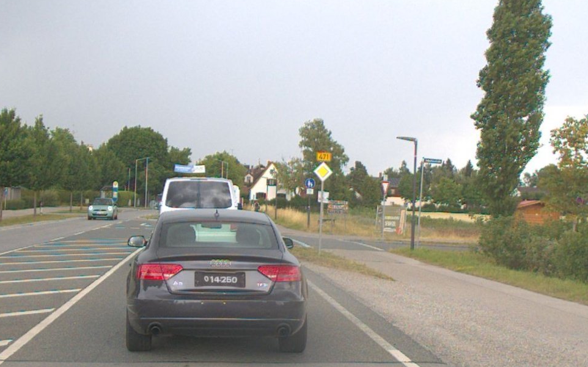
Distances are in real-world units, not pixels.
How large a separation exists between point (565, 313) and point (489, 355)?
6474mm

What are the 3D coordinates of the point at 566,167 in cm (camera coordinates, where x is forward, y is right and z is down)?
(3471, 934, -51)

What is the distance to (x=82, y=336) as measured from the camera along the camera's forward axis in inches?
420

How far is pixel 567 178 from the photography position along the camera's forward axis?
3440 centimetres

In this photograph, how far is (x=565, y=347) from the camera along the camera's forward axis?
11862mm

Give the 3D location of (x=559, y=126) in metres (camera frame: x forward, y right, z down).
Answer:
(34.24, 9.00, -1.84)

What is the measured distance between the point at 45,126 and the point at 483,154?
38699mm

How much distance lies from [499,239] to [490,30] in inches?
790

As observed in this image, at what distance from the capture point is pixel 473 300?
17948mm

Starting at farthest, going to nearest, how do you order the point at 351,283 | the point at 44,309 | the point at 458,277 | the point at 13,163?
the point at 13,163
the point at 458,277
the point at 351,283
the point at 44,309

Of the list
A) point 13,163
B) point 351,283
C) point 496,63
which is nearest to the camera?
point 351,283

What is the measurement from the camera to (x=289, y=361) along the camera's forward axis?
939 cm

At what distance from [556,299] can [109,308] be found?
9524 millimetres

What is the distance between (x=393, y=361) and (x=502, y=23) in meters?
41.6

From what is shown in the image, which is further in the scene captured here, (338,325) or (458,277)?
(458,277)

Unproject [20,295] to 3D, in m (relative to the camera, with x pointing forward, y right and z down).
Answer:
(14.97, -4.22, 1.66)

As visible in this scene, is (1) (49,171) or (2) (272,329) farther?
(1) (49,171)

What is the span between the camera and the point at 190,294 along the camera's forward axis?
8.85m

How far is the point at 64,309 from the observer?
524 inches

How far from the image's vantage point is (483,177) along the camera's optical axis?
49.9m

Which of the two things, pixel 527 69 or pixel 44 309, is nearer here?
pixel 44 309

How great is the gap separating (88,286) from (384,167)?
35271mm

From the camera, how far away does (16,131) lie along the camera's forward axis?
207 ft
